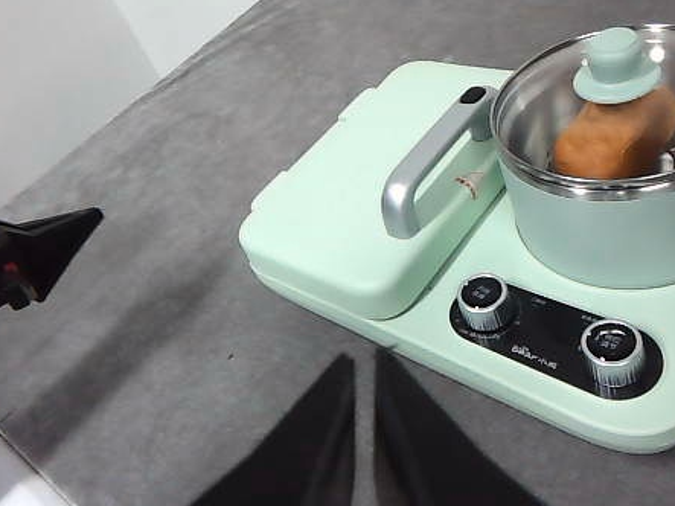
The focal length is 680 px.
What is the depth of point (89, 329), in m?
0.65
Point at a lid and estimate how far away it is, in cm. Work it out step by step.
Location: (614, 64)
Opposite edges: (611, 28), (648, 193)
Size in pixels = √((648 - 611)² + (193 - 28)²) = 169 px
Actual size ≈ 10.1 cm
Depth = focal length · actual size / size in pixels = 680 · 10.1 / 169 = 40.6 cm
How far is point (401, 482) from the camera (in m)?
0.09
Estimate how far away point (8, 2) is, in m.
1.36
